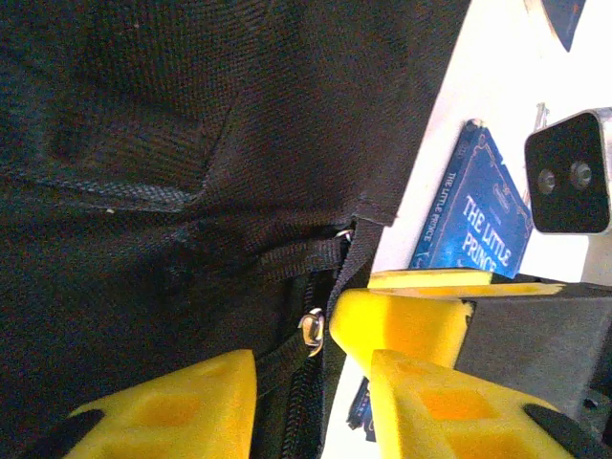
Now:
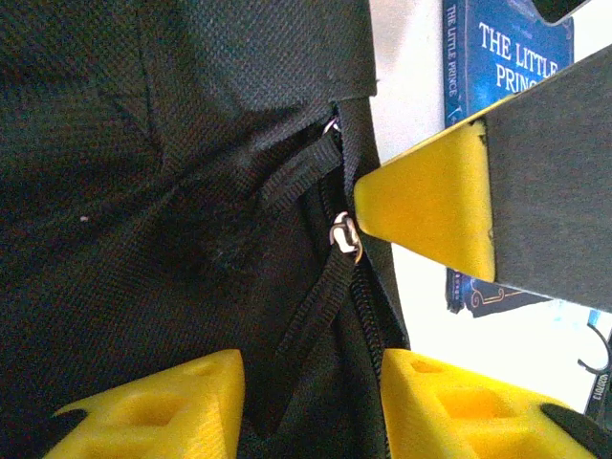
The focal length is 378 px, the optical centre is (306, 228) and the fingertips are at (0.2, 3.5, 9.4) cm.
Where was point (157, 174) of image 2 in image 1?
[186, 203]
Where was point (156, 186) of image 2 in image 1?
[180, 213]
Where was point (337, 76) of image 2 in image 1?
[367, 199]
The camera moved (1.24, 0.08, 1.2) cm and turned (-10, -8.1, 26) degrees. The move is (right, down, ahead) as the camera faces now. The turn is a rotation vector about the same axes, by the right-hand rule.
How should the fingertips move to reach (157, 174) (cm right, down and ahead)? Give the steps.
Same point in image 1: (186, 203)
Lens distortion: small
With the camera's turn undone = (186, 203) rotated by (10, 8.1, -26) degrees = (226, 183)
Disparity in x = 226 - 157 = 69 px
Pixels from centre = 226 - 306 = -80 px
Depth = (focal length * move right - pixels from centre * move ahead) / disparity = (378 * 1.24 - (-80) * 1.2) / 69 = (468.72 - (-96)) / 69 = 564.72 / 69 = 8.2 cm
Right of the camera = (x - centre x) * depth / focal length = (157 - 306) * 8.2 / 378 = -3.2 cm
Down from the camera = (y - centre y) * depth / focal length = (174 - 228) * 8.2 / 378 = -1.2 cm
From the fingertips = (right, down, depth) - fingertips = (-3.2, -1.2, 8.2) - (0.2, 3.5, 9.4) = (-3.4, -4.7, -1.2) cm
Between the fingers? no
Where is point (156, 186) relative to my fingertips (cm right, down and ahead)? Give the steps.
Same point in image 1: (180, 213)
Lens distortion: small
With the camera's turn undone = (180, 213) rotated by (10, 8.1, -26) degrees = (226, 194)
Disparity in x = 226 - 156 = 70 px
Pixels from centre = 226 - 306 = -80 px
Depth = (focal length * move right - pixels from centre * move ahead) / disparity = (378 * 1.24 - (-80) * 1.2) / 70 = (468.72 - (-96)) / 70 = 564.72 / 70 = 8.1 cm
Right of the camera = (x - centre x) * depth / focal length = (156 - 306) * 8.1 / 378 = -3.2 cm
Down from the camera = (y - centre y) * depth / focal length = (186 - 228) * 8.1 / 378 = -0.9 cm
From the fingertips = (right, down, depth) - fingertips = (-3.2, -0.9, 8.1) - (0.2, 3.5, 9.4) = (-3.4, -4.4, -1.3) cm
Between the fingers? no
